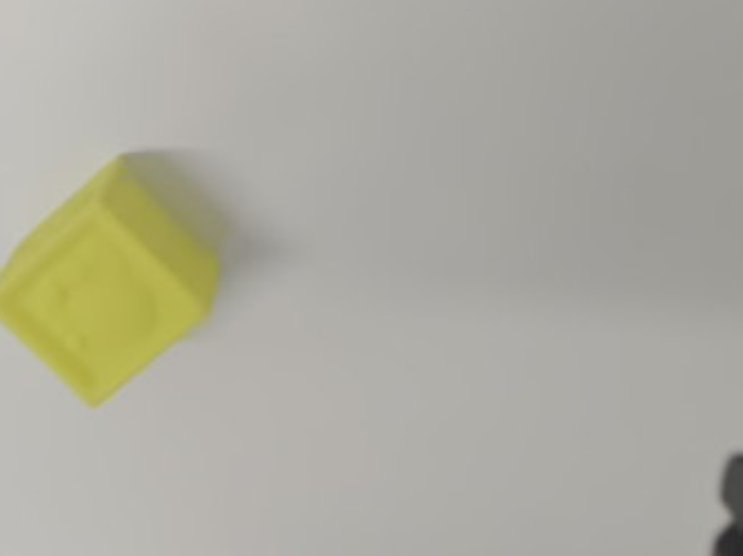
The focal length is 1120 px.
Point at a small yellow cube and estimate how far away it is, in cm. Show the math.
Position in the image: (109, 280)
Edges: (36, 351), (178, 220)
Span in the image = √((178 - 36)² + (351 - 220)²) = 193 px
Physical span ≈ 6.6 cm
Depth = focal length × physical span / span in the image = 1120 × 6.6 / 193 = 38.3 cm
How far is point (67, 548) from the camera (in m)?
0.452
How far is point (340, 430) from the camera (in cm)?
43.8
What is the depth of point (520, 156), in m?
0.405
